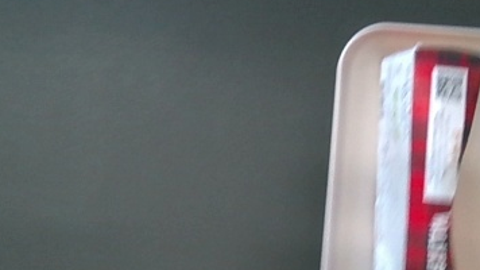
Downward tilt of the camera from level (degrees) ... 83
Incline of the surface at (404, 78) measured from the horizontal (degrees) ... 86
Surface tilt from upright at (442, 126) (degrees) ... 84
